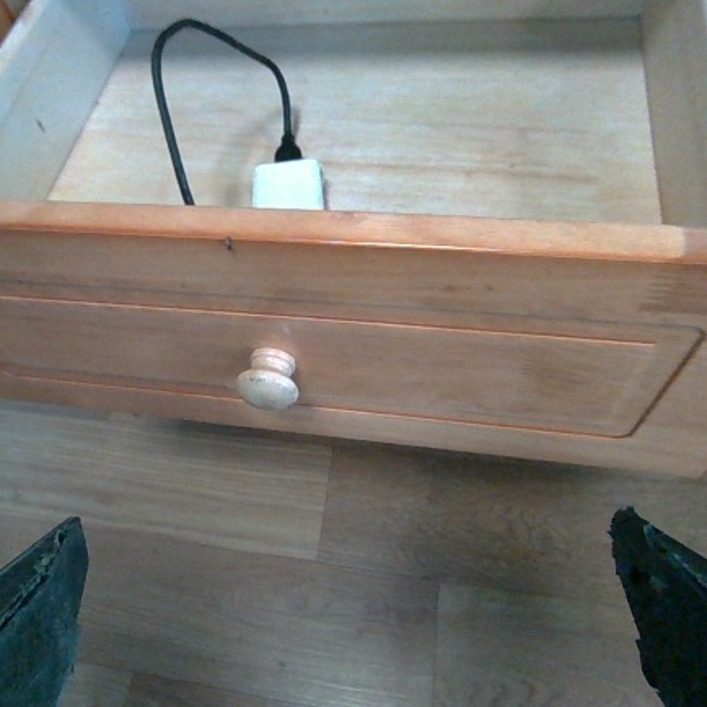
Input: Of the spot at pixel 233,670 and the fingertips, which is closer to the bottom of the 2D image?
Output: the spot at pixel 233,670
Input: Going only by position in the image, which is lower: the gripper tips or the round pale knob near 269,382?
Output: the gripper tips
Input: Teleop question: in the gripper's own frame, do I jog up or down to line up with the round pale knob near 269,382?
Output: down
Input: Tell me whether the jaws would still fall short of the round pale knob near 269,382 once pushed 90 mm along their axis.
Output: yes
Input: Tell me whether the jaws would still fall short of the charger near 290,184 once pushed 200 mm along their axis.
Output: yes
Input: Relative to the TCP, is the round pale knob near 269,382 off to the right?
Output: no
